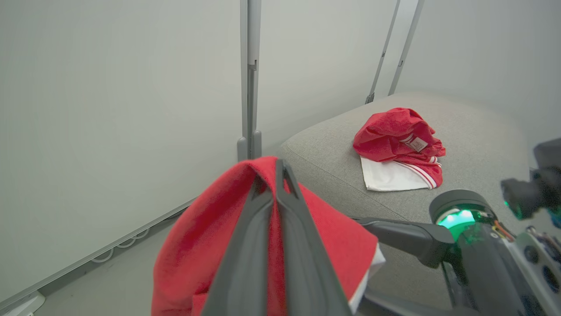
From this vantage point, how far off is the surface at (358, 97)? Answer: 1407 mm
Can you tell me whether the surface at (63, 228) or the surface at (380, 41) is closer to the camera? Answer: the surface at (63, 228)
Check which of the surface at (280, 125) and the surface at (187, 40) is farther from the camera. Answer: the surface at (280, 125)
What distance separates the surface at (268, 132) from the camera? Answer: 887 mm
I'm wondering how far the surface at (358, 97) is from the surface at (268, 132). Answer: 817 mm
